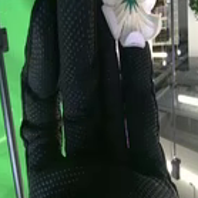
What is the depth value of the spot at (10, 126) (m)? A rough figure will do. Maybe 0.38 m.
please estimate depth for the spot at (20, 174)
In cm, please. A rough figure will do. Maybe 41 cm.
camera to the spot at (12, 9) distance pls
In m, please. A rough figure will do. Approximately 1.08 m.
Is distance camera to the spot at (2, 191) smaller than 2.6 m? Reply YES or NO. YES
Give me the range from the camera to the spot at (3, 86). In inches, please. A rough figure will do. 14 in.
